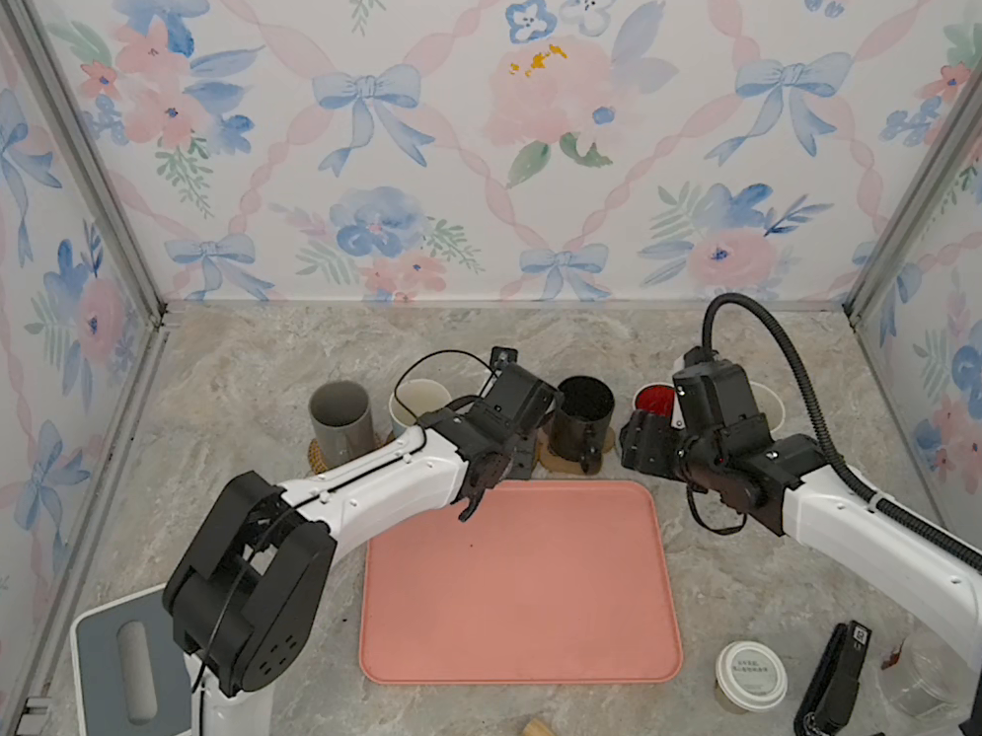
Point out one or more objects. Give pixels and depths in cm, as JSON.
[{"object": "white round lidded jar", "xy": [751, 676], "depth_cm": 79.2}, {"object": "black stapler", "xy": [827, 706], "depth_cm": 79.5}]
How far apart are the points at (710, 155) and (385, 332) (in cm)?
55.9
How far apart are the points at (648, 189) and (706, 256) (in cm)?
17.3
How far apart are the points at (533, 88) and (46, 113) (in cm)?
63.3
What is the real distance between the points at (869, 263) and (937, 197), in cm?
15.3
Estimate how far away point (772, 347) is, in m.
1.182
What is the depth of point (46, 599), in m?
0.961
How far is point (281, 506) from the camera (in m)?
0.524
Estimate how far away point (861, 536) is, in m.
0.543
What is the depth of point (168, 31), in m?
0.916
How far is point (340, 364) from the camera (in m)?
1.153
